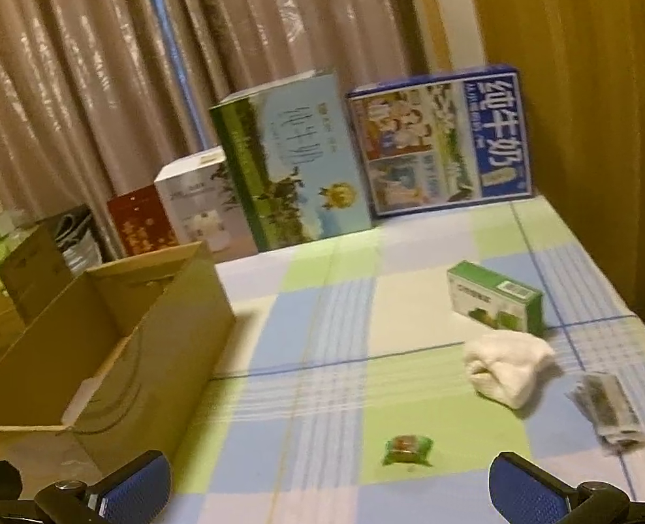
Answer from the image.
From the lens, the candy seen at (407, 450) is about 39.6 cm away.
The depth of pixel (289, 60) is 158.0 cm.
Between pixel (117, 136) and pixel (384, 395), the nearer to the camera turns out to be pixel (384, 395).
